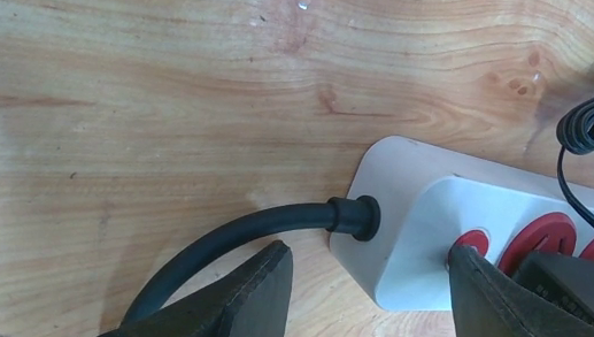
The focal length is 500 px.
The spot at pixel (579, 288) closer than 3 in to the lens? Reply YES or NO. NO
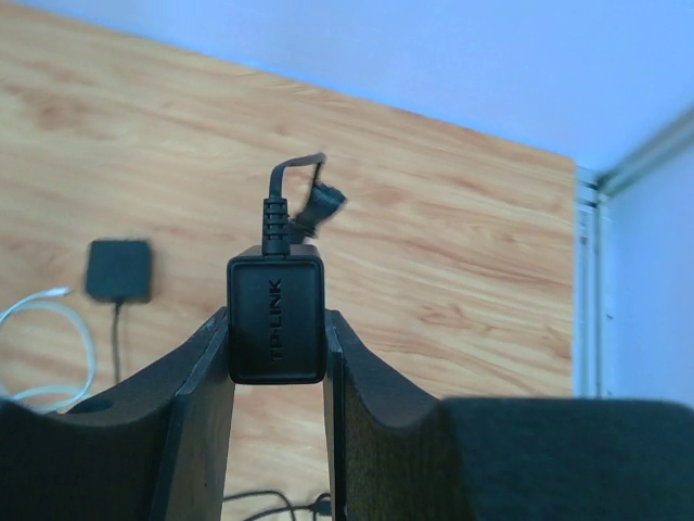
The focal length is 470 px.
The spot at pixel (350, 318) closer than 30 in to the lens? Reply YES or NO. YES
